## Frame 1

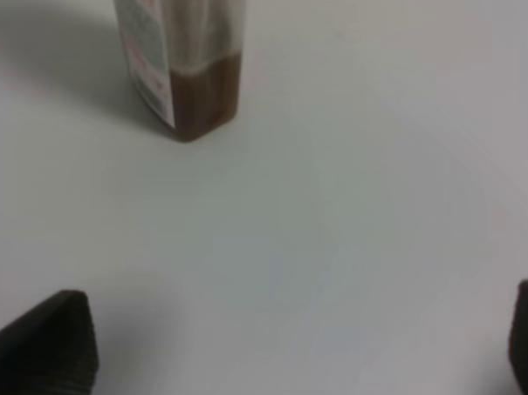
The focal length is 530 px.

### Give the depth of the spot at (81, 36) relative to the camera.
I'd say 269 mm.

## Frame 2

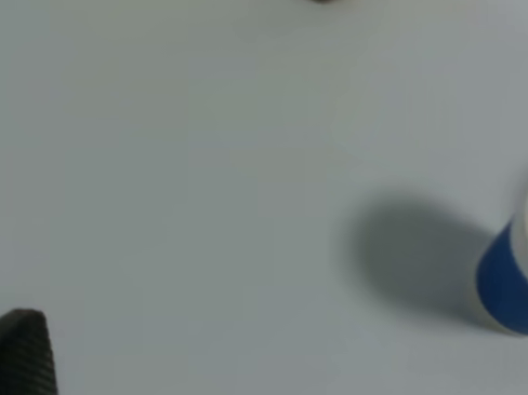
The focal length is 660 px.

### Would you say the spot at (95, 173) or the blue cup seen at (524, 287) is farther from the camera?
Probably the spot at (95, 173).

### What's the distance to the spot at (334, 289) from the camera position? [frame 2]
I'd estimate 343 mm.

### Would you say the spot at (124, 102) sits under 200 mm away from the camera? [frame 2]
no

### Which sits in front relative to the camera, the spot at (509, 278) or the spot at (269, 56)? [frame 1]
The spot at (509, 278), by the look of it.

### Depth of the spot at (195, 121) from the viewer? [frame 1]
Its depth is about 230 mm.

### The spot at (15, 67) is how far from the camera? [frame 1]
That's 255 mm.

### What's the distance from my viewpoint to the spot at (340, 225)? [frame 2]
That's 363 mm.

